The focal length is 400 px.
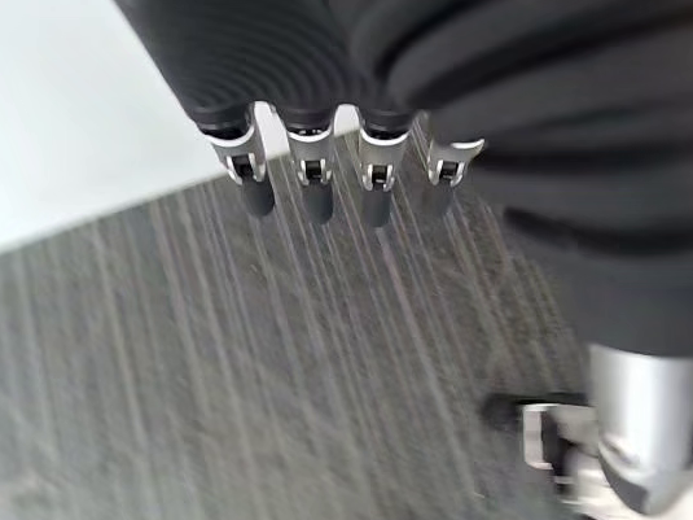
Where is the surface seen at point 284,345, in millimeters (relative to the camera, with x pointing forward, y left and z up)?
(640, 98, -138)

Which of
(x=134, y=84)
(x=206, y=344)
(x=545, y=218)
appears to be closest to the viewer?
(x=545, y=218)

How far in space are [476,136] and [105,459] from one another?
77.1 cm

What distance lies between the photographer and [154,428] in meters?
0.637

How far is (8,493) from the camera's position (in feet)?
2.117

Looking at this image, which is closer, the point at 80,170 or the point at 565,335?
the point at 565,335

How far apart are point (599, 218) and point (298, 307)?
0.603m

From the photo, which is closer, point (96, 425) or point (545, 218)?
point (545, 218)

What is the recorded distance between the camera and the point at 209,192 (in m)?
0.724

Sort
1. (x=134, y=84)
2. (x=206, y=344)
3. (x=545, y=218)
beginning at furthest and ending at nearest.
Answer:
(x=206, y=344) > (x=134, y=84) > (x=545, y=218)

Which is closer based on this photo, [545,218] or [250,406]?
[545,218]

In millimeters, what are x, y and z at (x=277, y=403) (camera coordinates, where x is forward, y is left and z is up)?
(618, 106, -225)

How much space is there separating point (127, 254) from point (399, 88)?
753 millimetres

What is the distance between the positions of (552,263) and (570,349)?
0.577m

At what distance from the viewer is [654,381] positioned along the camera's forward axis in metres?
0.133

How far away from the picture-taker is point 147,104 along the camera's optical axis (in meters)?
0.588

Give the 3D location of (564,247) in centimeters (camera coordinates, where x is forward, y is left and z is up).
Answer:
(8.1, -4.5, 0.3)

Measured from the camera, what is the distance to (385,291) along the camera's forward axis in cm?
63.7

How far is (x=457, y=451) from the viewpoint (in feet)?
1.832

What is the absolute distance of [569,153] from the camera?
6.2cm

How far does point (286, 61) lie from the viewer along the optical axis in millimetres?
66

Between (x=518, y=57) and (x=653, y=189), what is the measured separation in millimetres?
30

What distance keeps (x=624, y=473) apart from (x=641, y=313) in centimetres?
13.6
